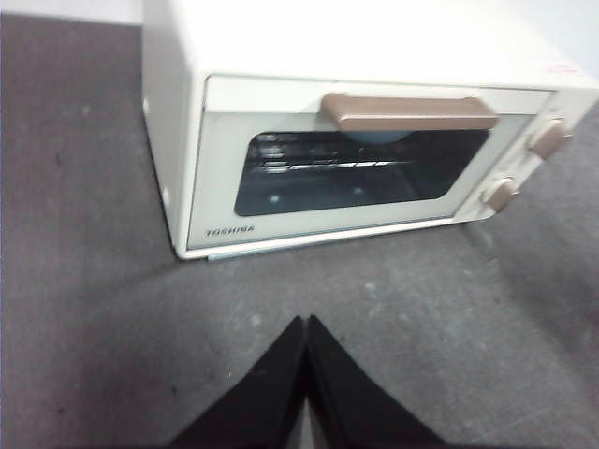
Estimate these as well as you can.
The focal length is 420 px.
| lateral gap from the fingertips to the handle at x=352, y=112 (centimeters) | 2.7 to the right |
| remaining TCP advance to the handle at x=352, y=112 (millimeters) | 166 |
